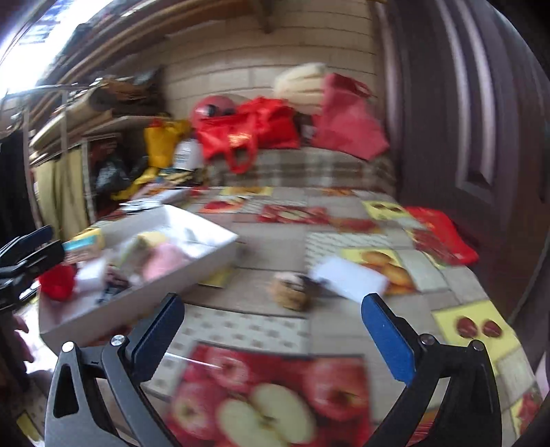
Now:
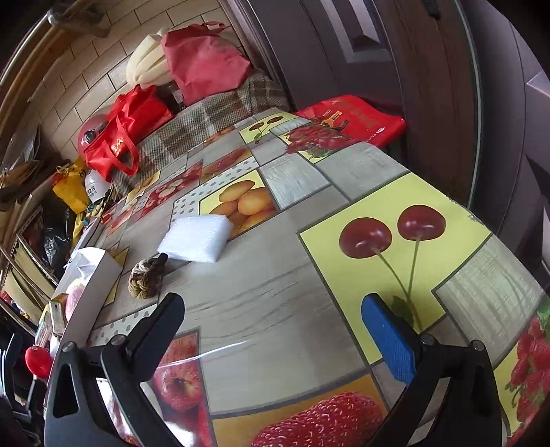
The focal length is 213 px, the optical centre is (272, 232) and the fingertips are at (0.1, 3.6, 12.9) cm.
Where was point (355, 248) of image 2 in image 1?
[462, 332]
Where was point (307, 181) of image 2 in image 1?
[432, 278]
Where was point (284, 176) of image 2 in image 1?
[415, 266]
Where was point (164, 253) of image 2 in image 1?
[325, 281]
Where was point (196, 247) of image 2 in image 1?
[364, 292]
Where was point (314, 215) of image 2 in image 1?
[440, 304]
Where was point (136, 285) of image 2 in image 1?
[295, 294]
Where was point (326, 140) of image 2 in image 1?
[443, 253]
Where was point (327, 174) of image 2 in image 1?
[447, 281]
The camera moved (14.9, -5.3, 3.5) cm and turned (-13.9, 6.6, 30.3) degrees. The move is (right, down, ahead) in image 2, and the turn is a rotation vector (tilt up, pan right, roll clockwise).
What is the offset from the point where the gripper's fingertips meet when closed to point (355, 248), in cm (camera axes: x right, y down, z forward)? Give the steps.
In image 1: (462, 332)
Lens distortion: too large to triangulate
Depth by eye ≈ 13.6 cm
Right of the camera ≈ 5.6 cm
Down from the camera ≈ 1.1 cm
From the fingertips = (right, down, depth) − fingertips = (5.6, 1.1, 13.6) − (0.1, 3.6, 12.9) = (5.5, -2.5, 0.7) cm
Would the fingertips close on that exact spot? no
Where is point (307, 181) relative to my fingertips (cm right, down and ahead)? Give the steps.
In image 1: (432, 278)
Lens distortion: too large to triangulate
Depth by eye ≈ 20.8 cm
Right of the camera = (x − centre x) × depth / focal length = (307 − 272) × 20.8 / 213 = 3.4 cm
Down from the camera = (y − centre y) × depth / focal length = (181 − 232) × 20.8 / 213 = -5.0 cm
From the fingertips = (right, down, depth) − fingertips = (3.4, -5.0, 20.8) − (0.1, 3.6, 12.9) = (3.3, -8.6, 7.9) cm
Would the fingertips close on that exact spot? no
